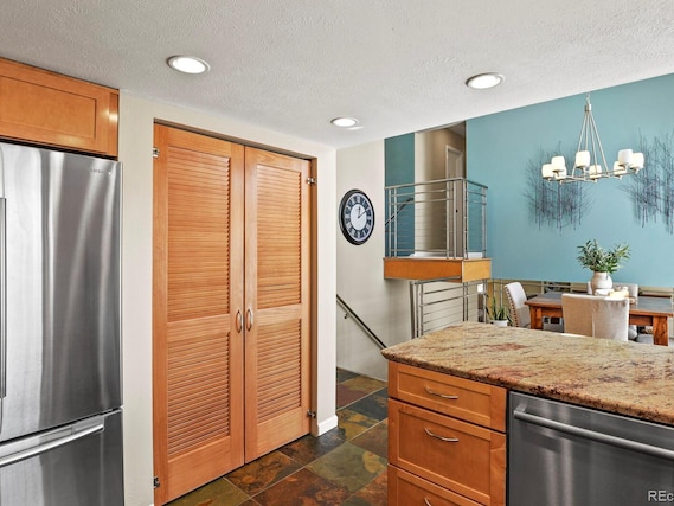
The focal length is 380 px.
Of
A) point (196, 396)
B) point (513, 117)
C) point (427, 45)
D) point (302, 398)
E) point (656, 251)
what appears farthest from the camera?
point (513, 117)

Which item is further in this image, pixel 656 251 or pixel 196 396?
pixel 656 251

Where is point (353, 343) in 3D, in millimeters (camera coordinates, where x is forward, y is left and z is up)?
(4910, -216, -1150)

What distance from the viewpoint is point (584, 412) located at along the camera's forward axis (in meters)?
1.19

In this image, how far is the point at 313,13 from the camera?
1289 mm

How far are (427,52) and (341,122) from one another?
37.5 inches

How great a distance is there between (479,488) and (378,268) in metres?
3.82

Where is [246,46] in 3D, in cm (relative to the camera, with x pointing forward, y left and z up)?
(151, 35, 80)

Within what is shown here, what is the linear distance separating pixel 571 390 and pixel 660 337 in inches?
129

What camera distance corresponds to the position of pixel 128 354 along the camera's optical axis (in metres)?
2.00

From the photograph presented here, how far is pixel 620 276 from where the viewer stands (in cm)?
514

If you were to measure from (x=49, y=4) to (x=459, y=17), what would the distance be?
4.37ft

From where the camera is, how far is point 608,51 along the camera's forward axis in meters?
1.51

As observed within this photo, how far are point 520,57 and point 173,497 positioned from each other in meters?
2.84

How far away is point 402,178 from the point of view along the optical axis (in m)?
5.95

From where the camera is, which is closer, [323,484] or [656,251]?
[323,484]

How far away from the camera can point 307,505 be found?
218 centimetres

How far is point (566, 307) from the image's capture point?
356 centimetres

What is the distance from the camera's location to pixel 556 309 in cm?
408

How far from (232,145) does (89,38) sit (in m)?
1.04

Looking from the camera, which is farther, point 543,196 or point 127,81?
point 543,196

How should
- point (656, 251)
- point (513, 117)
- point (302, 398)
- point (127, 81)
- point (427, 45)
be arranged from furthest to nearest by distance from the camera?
point (513, 117)
point (656, 251)
point (302, 398)
point (127, 81)
point (427, 45)

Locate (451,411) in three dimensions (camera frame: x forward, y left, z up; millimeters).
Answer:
(1468, -443, -610)
